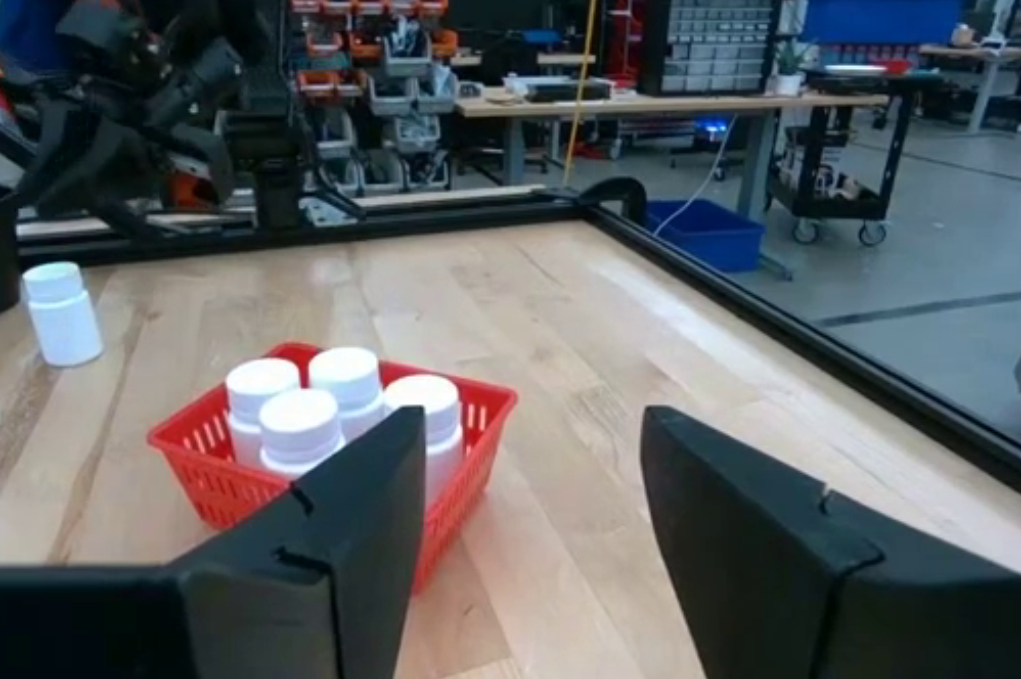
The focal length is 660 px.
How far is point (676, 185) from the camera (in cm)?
358.2
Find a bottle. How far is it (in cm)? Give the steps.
Location: (62, 313)
Opposite edges: (47, 265), (77, 365)
Size in the image = sqrt((77 - 47)^2 + (365 - 265)^2) = 104 px
Physical size ≈ 7.5 cm
Distance from the camera = focal length * physical size / size in the image = 660 * 7.5 / 104 = 47.6 cm
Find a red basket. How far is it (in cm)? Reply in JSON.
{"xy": [230, 489], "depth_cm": 30.2}
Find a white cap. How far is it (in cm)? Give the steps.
Location: (344, 367)
Opposite edges: (309, 378), (379, 378)
Size in the image = 379 - 309 = 70 px
Physical size ≈ 3.5 cm
Distance from the camera = focal length * physical size / size in the image = 660 * 3.5 / 70 = 33.0 cm
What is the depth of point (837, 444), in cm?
39.4
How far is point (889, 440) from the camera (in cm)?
39.8
